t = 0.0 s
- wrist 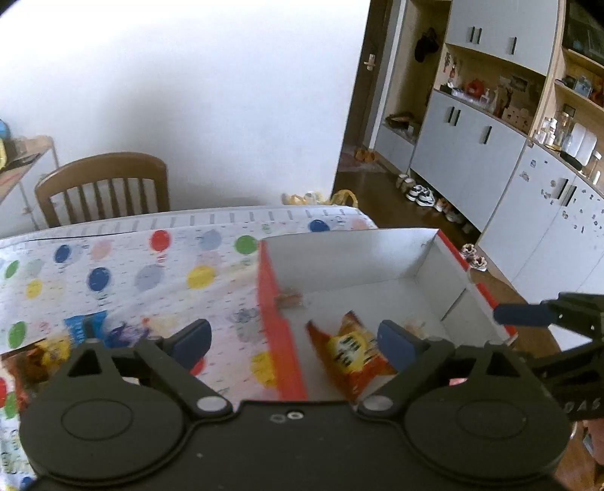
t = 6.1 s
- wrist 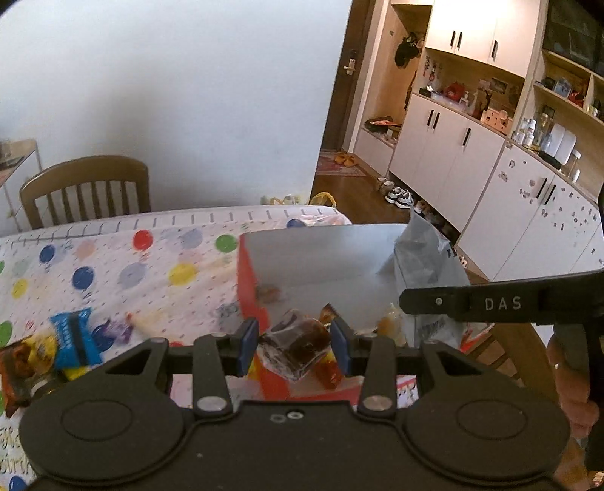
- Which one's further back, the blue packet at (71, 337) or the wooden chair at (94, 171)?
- The wooden chair.
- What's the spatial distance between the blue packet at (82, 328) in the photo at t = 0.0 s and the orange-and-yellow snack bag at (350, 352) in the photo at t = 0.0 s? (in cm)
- Approx. 31.9 centimeters.
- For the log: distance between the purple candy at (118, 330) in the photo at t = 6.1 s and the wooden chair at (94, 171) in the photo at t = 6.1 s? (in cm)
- Approx. 56.5 centimeters.
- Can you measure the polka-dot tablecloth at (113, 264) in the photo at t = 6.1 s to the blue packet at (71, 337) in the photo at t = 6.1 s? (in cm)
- Approx. 16.1 centimeters.
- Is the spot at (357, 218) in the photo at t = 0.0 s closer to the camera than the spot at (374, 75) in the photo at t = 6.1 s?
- Yep.
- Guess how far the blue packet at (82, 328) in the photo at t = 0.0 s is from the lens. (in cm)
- Approx. 26.3 centimeters.
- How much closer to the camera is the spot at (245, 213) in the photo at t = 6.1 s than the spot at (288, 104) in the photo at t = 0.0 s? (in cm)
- 45.6 centimeters.
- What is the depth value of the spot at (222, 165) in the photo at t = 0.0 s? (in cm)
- Approx. 110.1 centimeters.
